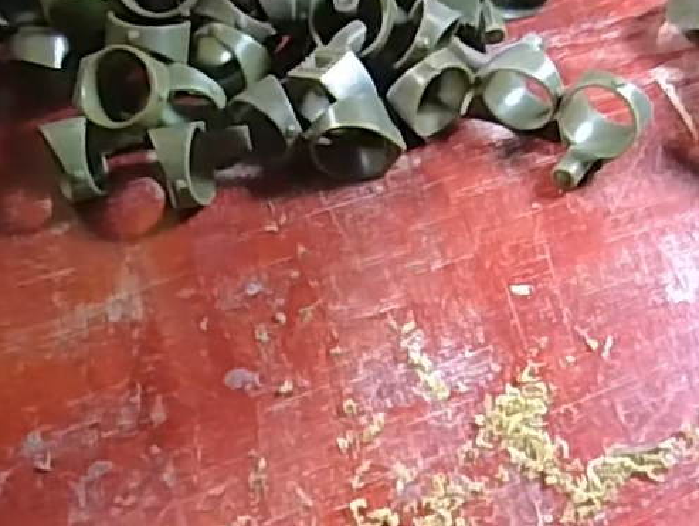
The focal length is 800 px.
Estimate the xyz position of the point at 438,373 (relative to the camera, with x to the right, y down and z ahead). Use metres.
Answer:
(0.024, 0.030, 0.213)

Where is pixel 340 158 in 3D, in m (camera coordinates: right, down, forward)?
(-0.003, -0.031, 0.239)

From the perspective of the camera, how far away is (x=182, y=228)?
0.790 ft

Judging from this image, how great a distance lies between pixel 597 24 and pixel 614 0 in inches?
0.48

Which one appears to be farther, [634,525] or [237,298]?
[237,298]

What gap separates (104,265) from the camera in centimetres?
23.6

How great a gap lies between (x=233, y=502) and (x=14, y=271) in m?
0.10

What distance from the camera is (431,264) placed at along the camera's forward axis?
22.8cm

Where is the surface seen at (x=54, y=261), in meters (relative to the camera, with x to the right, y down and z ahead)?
(-0.087, 0.000, 0.238)

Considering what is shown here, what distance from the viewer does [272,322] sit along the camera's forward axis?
22.3 centimetres

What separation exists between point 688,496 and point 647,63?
0.14m

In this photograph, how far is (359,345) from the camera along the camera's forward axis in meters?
0.22

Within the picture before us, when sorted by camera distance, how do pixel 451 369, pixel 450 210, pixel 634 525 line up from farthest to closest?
pixel 450 210 → pixel 451 369 → pixel 634 525

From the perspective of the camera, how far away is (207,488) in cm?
20.4

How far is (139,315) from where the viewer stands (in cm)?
22.8

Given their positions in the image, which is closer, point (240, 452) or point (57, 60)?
point (240, 452)

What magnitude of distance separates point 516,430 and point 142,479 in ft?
0.32

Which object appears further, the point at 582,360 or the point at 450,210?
the point at 450,210

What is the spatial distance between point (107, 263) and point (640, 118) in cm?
15.9

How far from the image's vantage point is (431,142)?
0.25 meters

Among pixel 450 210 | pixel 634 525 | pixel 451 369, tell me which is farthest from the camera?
pixel 450 210

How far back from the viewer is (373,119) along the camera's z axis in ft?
0.75

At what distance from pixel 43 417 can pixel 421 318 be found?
0.10 meters
